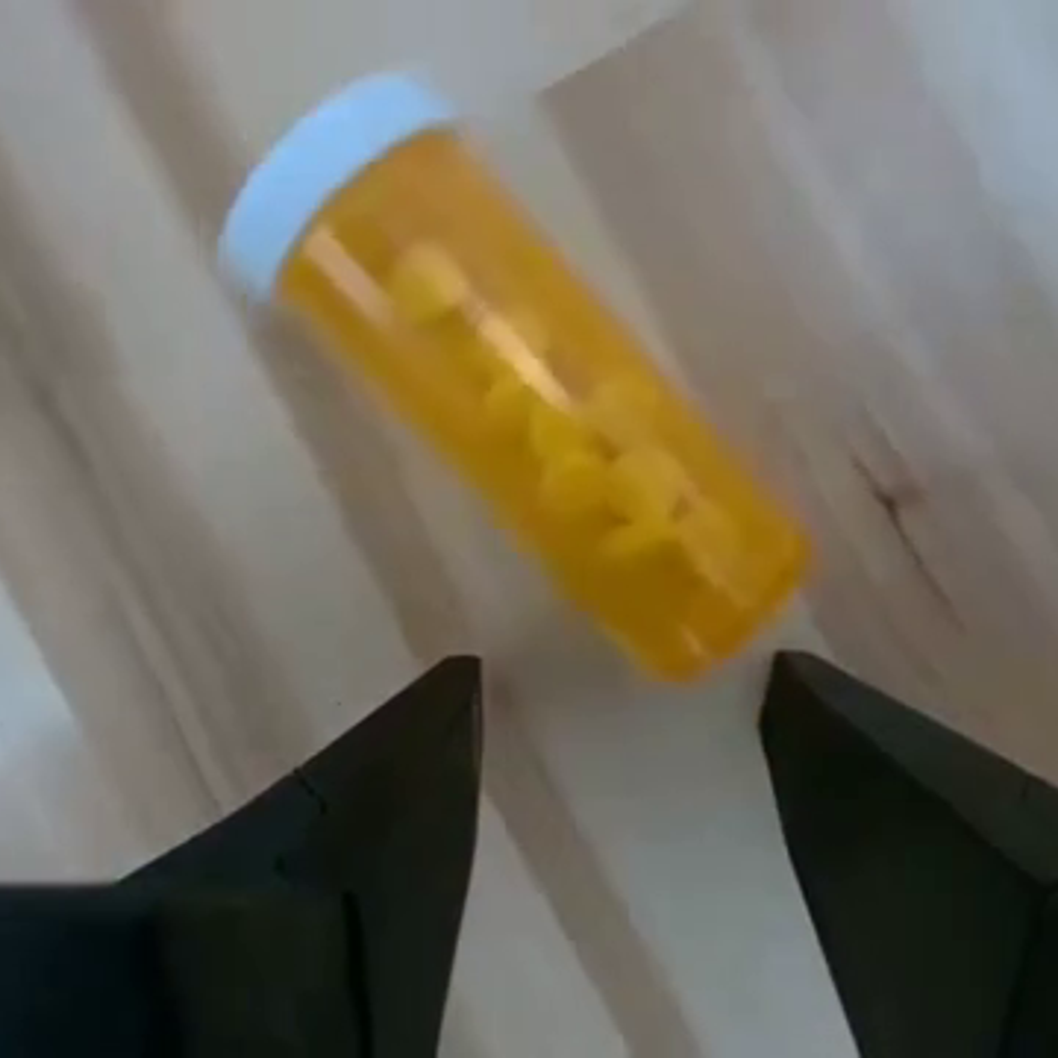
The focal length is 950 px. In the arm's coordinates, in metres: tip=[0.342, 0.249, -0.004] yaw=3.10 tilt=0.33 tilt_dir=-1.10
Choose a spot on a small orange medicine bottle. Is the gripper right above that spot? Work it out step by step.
Small orange medicine bottle: at (592, 495)
Going straight down, the gripper lands at: (633, 692)
Offset right in the image ~ -0.004 m
Offset up in the image ~ 0.023 m
Image right, in the arm's axes = (cos(yaw), sin(yaw)) = (cos(3.10), sin(3.10)) = (-0.999, 0.042)
Image up, in the arm's axes = (-sin(yaw), cos(yaw)) = (-0.042, -0.999)
Move = offset right * image right + offset up * image up = -0.004 * (-0.999, 0.042) + 0.023 * (-0.042, -0.999) = (0.003, -0.023) m
Goal = tip + move = (0.342, 0.249) + (0.003, -0.023) = (0.345, 0.226) m
Distance to move = sqrt(0.003**2 + (-0.023)**2) = 0.023 m
Lined up (within 0.02 m)? 0.023 >= 0.02, so no
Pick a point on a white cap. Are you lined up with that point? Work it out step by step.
White cap: at (389, 107)
Going straight down, the gripper lands at: (633, 692)
Offset right in the image ~ -0.027 m
Offset up in the image ~ 0.064 m
Image right, in the arm's axes = (cos(yaw), sin(yaw)) = (cos(3.10), sin(3.10)) = (-0.999, 0.042)
Image up, in the arm's axes = (-sin(yaw), cos(yaw)) = (-0.042, -0.999)
Move = offset right * image right + offset up * image up = -0.027 * (-0.999, 0.042) + 0.064 * (-0.042, -0.999) = (0.024, -0.065) m
Goal = tip + move = (0.342, 0.249) + (0.024, -0.065) = (0.366, 0.184) m
Distance to move = sqrt(0.024**2 + (-0.065)**2) = 0.069 m
Lined up (within 0.02 m)? 0.069 >= 0.02, so no
